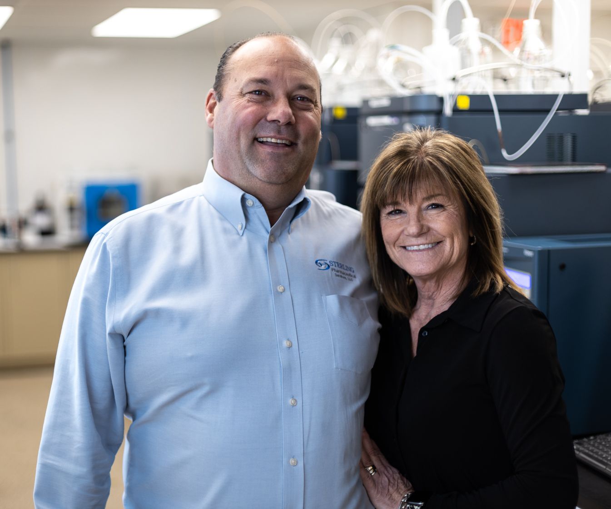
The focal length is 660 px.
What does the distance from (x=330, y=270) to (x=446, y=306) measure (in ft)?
0.85

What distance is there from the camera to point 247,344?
1.27m

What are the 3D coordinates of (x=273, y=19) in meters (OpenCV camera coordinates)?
(-0.28, -2.05, 5.74)

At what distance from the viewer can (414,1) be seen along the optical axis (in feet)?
17.9

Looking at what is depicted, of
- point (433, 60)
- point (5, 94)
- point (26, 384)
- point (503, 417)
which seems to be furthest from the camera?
point (5, 94)

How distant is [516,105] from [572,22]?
43 centimetres

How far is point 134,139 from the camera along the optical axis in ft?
24.7

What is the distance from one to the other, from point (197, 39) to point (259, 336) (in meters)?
6.22

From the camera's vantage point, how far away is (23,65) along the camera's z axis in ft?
23.1

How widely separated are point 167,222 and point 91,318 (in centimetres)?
25

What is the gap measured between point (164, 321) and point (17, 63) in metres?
6.77

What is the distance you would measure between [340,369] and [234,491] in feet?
1.02

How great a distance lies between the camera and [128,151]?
7512 millimetres

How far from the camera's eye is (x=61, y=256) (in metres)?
5.02

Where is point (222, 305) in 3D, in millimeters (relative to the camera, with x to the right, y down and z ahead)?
(-163, 99, 1287)

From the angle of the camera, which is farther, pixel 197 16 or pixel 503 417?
pixel 197 16

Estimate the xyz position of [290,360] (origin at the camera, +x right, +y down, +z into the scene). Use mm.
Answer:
(-28, 208, 1288)

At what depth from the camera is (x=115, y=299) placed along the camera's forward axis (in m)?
1.25

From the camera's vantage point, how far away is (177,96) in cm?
767

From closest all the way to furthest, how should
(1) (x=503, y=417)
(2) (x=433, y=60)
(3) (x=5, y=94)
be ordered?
(1) (x=503, y=417), (2) (x=433, y=60), (3) (x=5, y=94)

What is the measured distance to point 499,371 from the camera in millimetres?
1206

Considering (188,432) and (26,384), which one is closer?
(188,432)

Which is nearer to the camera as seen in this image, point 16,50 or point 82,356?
point 82,356
